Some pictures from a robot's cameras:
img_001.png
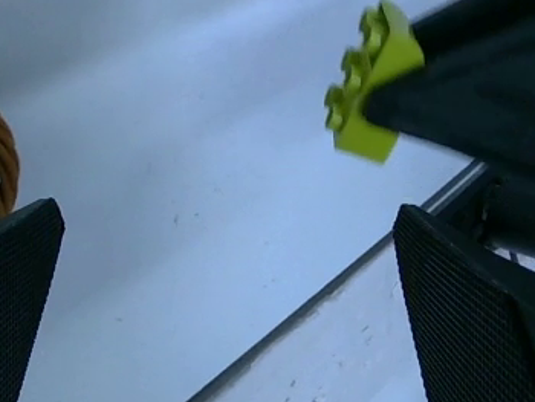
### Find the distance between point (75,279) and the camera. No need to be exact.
29 cm.

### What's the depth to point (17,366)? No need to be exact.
13 cm.

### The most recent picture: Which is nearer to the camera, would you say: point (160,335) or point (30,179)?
Point (30,179).

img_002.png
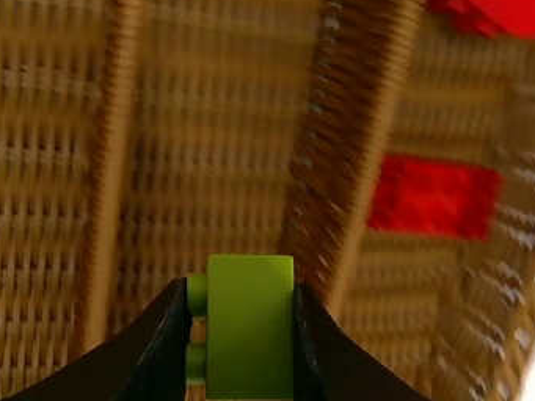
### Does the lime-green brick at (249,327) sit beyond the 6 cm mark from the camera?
Yes.

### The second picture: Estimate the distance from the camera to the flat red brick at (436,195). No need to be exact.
27 cm.

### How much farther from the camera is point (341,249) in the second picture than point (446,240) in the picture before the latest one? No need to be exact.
11 cm.

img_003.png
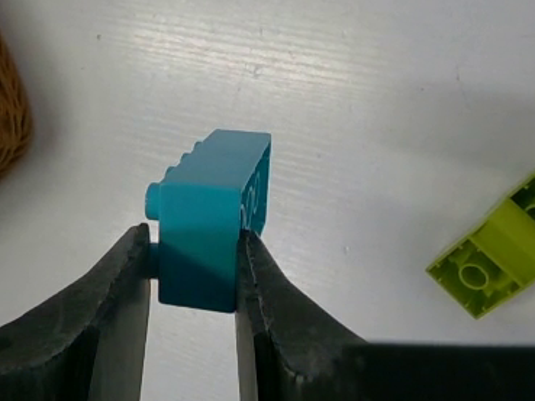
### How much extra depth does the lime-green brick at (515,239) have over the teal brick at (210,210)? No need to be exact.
12 cm.

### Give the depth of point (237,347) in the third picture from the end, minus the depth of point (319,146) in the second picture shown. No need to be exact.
13 cm.

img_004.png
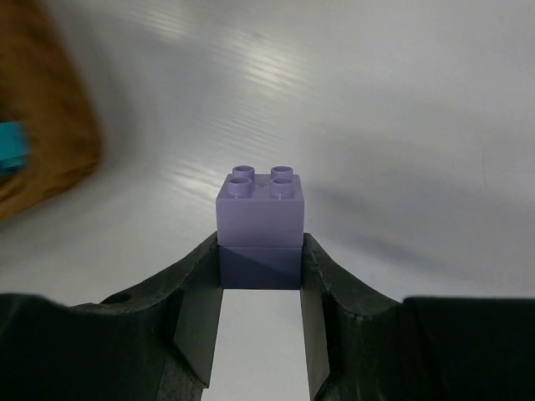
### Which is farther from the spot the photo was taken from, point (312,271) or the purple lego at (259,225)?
The purple lego at (259,225).

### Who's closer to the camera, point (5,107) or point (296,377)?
Point (5,107).

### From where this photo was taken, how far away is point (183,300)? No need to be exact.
8 cm.

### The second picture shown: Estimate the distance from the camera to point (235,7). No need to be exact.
24 cm.

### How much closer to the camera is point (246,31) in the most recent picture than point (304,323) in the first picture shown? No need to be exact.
22 cm.

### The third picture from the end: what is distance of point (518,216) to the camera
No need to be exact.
27 cm.

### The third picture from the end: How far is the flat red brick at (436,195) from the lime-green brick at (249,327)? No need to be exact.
16 cm.

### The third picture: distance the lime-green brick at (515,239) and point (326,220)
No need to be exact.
9 cm.

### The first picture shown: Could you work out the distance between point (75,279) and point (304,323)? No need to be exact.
18 cm.

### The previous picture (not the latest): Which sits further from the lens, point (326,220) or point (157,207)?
Point (326,220).

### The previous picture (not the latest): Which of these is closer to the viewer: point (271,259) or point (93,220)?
Point (271,259).

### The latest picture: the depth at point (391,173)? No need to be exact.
21 cm.

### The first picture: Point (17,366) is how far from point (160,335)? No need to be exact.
21 cm.

